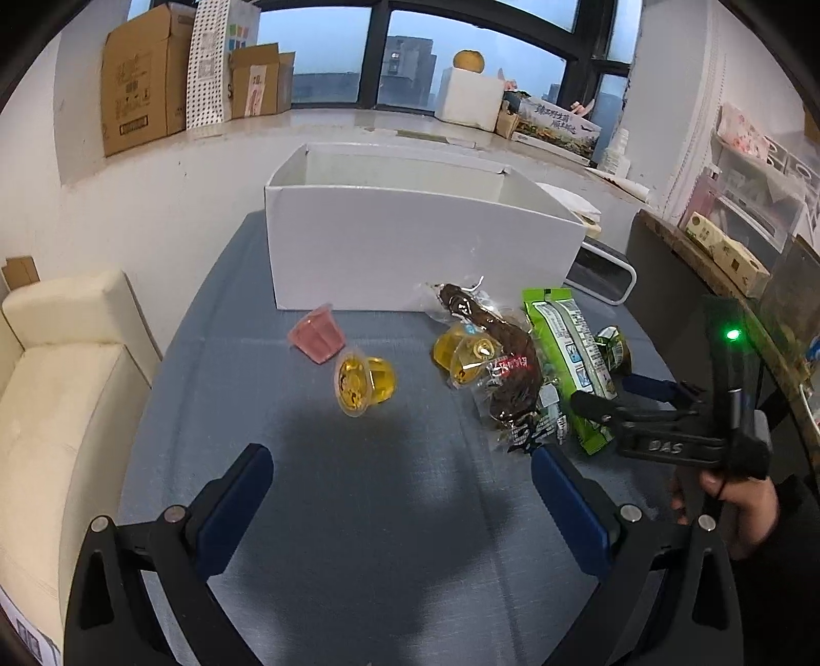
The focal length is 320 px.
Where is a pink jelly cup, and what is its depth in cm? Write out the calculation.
Location: (316, 339)
Endpoints: (295, 348), (338, 326)
Apparent size = sqrt((338 - 295)^2 + (348 - 326)^2) = 48 px
Real size: about 3.7 cm
Distance from the camera = focal length * real size / apparent size = 320 * 3.7 / 48 = 24.7 cm
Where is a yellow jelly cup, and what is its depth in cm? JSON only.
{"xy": [364, 384], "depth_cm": 20.2}
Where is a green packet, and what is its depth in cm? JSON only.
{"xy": [569, 359], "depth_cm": 23.6}
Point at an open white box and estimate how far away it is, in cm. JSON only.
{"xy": [410, 241], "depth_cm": 24.0}
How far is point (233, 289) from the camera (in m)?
0.286
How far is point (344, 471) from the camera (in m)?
0.186
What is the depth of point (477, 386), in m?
0.218
